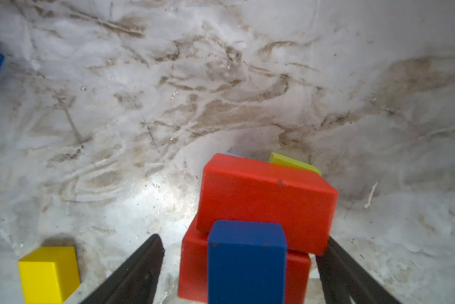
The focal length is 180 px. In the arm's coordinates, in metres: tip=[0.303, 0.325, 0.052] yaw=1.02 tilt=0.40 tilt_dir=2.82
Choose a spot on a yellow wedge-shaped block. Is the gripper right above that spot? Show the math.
Yellow wedge-shaped block: pixel (279, 159)
Going straight down, the gripper lands at: (237, 243)
Gap right in the picture: about 0.023 m
Gap up in the picture: about 0.037 m
Picture right, in the arm's axes = (cos(yaw), sin(yaw)) = (cos(1.02), sin(1.02)) = (0.523, 0.852)
Picture up, in the arm's axes = (-sin(yaw), cos(yaw)) = (-0.852, 0.523)
Move = gap right * picture right + gap up * picture up = 0.023 * (0.523, 0.852) + 0.037 * (-0.852, 0.523) = (-0.019, 0.039) m
Target = tip + move = (0.303, 0.325) + (-0.019, 0.039) = (0.284, 0.364) m
Length of the move = sqrt((-0.019)^2 + 0.039^2) = 0.043 m
Lined up (within 0.02 m)? 0.043 >= 0.02, so no
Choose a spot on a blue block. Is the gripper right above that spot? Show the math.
Blue block: pixel (248, 246)
Going straight down, the gripper lands at: (237, 243)
Gap right in the picture: about 0.006 m
Gap up in the picture: about 0.015 m
Picture right, in the arm's axes = (cos(yaw), sin(yaw)) = (cos(1.02), sin(1.02)) = (0.523, 0.852)
Picture up, in the arm's axes = (-sin(yaw), cos(yaw)) = (-0.852, 0.523)
Move = gap right * picture right + gap up * picture up = 0.006 * (0.523, 0.852) + 0.015 * (-0.852, 0.523) = (-0.010, 0.013) m
Target = tip + move = (0.303, 0.325) + (-0.010, 0.013) = (0.293, 0.338) m
Length of the move = sqrt((-0.010)^2 + 0.013^2) = 0.016 m
Lined up (within 0.02 m)? 0.016 < 0.02, so yes
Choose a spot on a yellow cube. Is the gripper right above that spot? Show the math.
Yellow cube: pixel (47, 267)
Going straight down, the gripper lands at: (237, 243)
Gap right in the picture: about -0.133 m
Gap up in the picture: about -0.036 m
Picture right, in the arm's axes = (cos(yaw), sin(yaw)) = (cos(1.02), sin(1.02)) = (0.523, 0.852)
Picture up, in the arm's axes = (-sin(yaw), cos(yaw)) = (-0.852, 0.523)
Move = gap right * picture right + gap up * picture up = -0.133 * (0.523, 0.852) + (-0.036) * (-0.852, 0.523) = (-0.039, -0.132) m
Target = tip + move = (0.303, 0.325) + (-0.039, -0.132) = (0.264, 0.193) m
Length of the move = sqrt((-0.039)^2 + (-0.132)^2) = 0.138 m
Lined up (within 0.02 m)? 0.138 >= 0.02, so no
